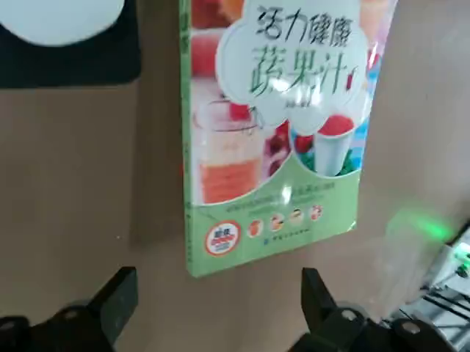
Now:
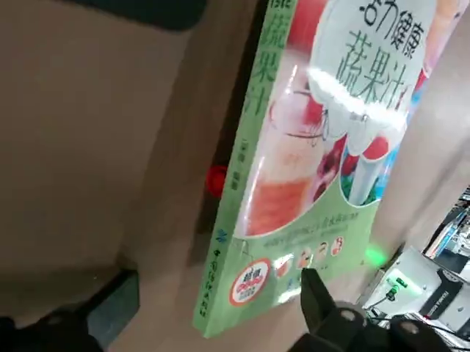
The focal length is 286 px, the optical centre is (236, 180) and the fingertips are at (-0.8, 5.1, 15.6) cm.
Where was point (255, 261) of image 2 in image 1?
[220, 222]
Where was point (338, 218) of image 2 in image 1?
[309, 188]
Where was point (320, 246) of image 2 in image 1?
[294, 212]
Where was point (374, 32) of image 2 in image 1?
[283, 41]
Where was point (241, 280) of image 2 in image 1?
[212, 236]
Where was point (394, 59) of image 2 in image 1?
[322, 52]
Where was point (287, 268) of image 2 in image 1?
[259, 229]
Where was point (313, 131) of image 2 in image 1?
[245, 124]
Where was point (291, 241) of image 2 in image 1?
[255, 208]
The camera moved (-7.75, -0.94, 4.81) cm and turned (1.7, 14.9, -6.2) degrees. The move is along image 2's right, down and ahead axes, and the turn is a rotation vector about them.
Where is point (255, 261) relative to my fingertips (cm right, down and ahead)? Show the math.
Same point in image 1: (220, 222)
Lens distortion: small
Without the rotation = (220, 222) rotated by (-1.7, -14.9, 6.2) degrees = (137, 227)
Disparity in x = 137 - 255 = -118 px
Pixels from centre = 137 - 236 = -99 px
Depth = (focal length · move right - pixels from centre · move ahead) / disparity = (286 · (-7.75) - (-99) · 4.81) / (-118) = (-2216.5 - (-476.19)) / (-118) = -1740.31 / (-118) = 14.7 cm
Right of the camera = (x - centre x) · depth / focal length = (255 - 236) · 14.7 / 286 = 1.0 cm
Down from the camera = (y - centre y) · depth / focal length = (261 - 180) · 14.7 / 286 = 4.2 cm
From the fingertips = (right, down, depth) - fingertips = (1.0, 4.2, 14.7) - (-0.8, 5.1, 15.6) = (1.8, -0.9, -0.9) cm
Between the fingers? yes
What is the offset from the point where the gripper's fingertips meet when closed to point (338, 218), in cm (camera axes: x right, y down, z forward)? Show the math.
Same point in image 1: (309, 188)
Lens distortion: small
Without the rotation = (309, 188) rotated by (-1.7, -14.9, 6.2) degrees = (232, 200)
Disparity in x = 232 - 338 = -106 px
Pixels from centre = 232 - 236 = -4 px
Depth = (focal length · move right - pixels from centre · move ahead) / disparity = (286 · (-7.75) - (-4) · 4.81) / (-106) = (-2216.5 - (-19.24)) / (-106) = -2197.26 / (-106) = 20.7 cm
Right of the camera = (x - centre x) · depth / focal length = (338 - 236) · 20.7 / 286 = 7.4 cm
Down from the camera = (y - centre y) · depth / focal length = (218 - 180) · 20.7 / 286 = 2.8 cm
From the fingertips = (right, down, depth) - fingertips = (7.4, 2.8, 20.7) - (-0.8, 5.1, 15.6) = (8.2, -2.3, 5.1) cm
Between the fingers? no
